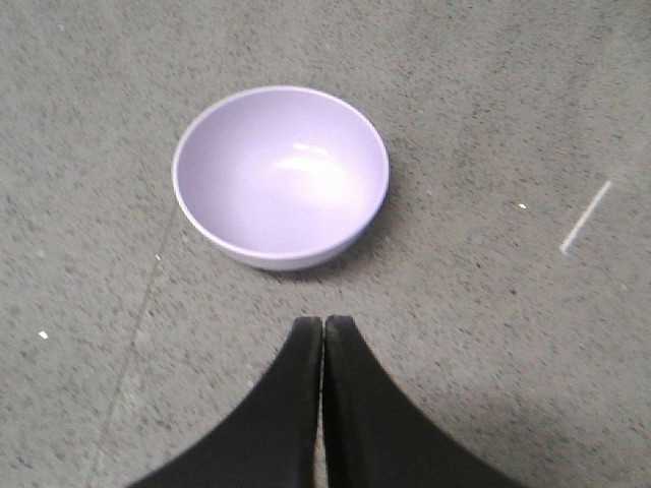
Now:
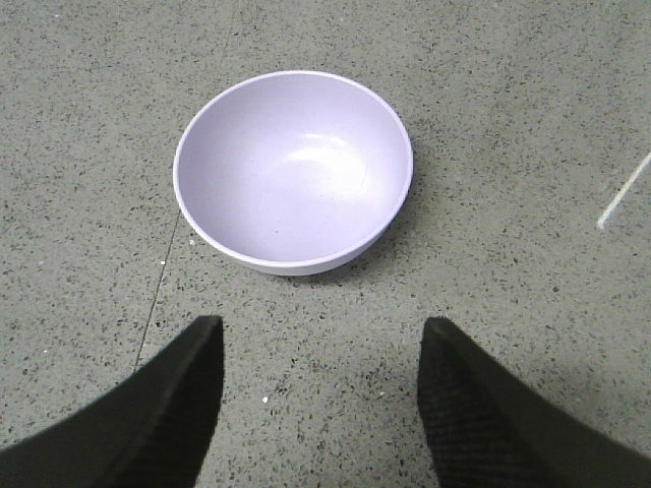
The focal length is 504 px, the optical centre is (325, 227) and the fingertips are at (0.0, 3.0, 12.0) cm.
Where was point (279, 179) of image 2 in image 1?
[268, 184]
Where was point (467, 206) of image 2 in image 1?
[437, 217]
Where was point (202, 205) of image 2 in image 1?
[198, 203]
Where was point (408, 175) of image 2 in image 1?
[384, 185]
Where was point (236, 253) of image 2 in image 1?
[228, 244]
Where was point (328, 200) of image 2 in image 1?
[311, 205]
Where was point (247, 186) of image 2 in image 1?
[239, 189]
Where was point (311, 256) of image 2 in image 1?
[295, 251]
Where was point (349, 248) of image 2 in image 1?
[329, 245]
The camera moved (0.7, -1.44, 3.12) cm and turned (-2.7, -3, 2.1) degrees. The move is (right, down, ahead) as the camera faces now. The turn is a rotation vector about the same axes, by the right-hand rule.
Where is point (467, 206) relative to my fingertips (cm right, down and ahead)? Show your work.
In image 1: (437, 217)
Lens distortion: small
Without the rotation = (437, 217) rotated by (2.7, 3, -2.1) degrees = (464, 188)
Disparity in y = 188 - 206 = -18 px
Pixels from centre = 188 - 227 = -39 px
Depth = (focal length * move down - pixels from centre * move ahead) / disparity = (504 * (-1.44) - (-39) * 3.12) / (-18) = (-725.76 - (-121.68)) / (-18) = -604.08 / (-18) = 33.6 cm
Right of the camera = (x - centre x) * depth / focal length = (467 - 325) * 33.6 / 504 = 9.5 cm
Down from the camera = (y - centre y) * depth / focal length = (206 - 227) * 33.6 / 504 = -1.4 cm
From the fingertips = (right, down, depth) - fingertips = (9.5, -1.4, 33.6) - (0.0, 3.0, 12.0) = (9.5, -4.4, 21.6) cm
Would the fingertips close on that exact spot? no
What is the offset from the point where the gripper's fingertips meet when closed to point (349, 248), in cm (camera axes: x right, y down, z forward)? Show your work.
In image 1: (329, 245)
Lens distortion: small
Without the rotation = (329, 245) rotated by (2.7, 3, -2.1) degrees = (356, 221)
Disparity in y = 221 - 248 = -27 px
Pixels from centre = 221 - 227 = -6 px
Depth = (focal length * move down - pixels from centre * move ahead) / disparity = (504 * (-1.44) - (-6) * 3.12) / (-27) = (-725.76 - (-18.72)) / (-27) = -707.04 / (-27) = 26.2 cm
Right of the camera = (x - centre x) * depth / focal length = (349 - 325) * 26.2 / 504 = 1.2 cm
Down from the camera = (y - centre y) * depth / focal length = (248 - 227) * 26.2 / 504 = 1.1 cm
From the fingertips = (right, down, depth) - fingertips = (1.2, 1.1, 26.2) - (0.0, 3.0, 12.0) = (1.2, -1.9, 14.2) cm
Would the fingertips close on that exact spot? no
